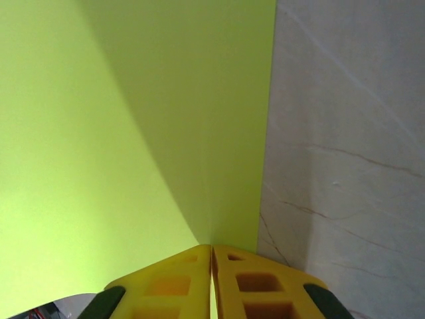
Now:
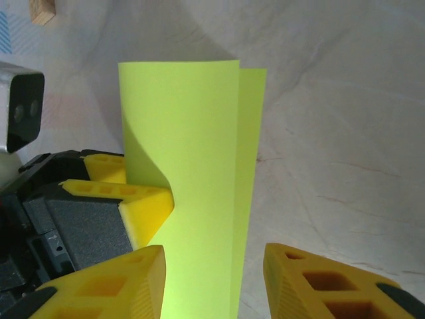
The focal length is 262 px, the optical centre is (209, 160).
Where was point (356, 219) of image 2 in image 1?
[346, 247]
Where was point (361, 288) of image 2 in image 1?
on the gripper
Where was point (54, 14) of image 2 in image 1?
out of view
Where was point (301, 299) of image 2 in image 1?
on the gripper
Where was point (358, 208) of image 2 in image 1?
[353, 230]
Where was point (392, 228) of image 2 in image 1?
[413, 272]
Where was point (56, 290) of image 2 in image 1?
on the gripper
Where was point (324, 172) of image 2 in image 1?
[294, 163]
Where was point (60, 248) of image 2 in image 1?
out of view
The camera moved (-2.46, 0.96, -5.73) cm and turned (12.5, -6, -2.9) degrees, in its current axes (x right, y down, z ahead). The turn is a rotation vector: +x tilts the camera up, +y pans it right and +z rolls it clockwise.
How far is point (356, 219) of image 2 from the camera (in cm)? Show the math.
Same point in image 1: (346, 247)
Lens distortion: small
With the camera's turn undone = (346, 247) rotated by (-12.5, 6, 2.9) degrees = (395, 335)
Parallax in y = 335 - 219 = 116 px
Pixels from centre = 335 - 160 = 175 px
Depth = (focal length * move down - pixels from centre * move ahead) / parallax = (262 * 0.96 - 175 * (-5.73)) / 116 = (251.52 - (-1002.75)) / 116 = 1254.27 / 116 = 10.8 cm
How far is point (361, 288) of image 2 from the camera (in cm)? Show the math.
Same point in image 1: it moves with the camera, so can't triangulate
Depth ≈ 6.1 cm
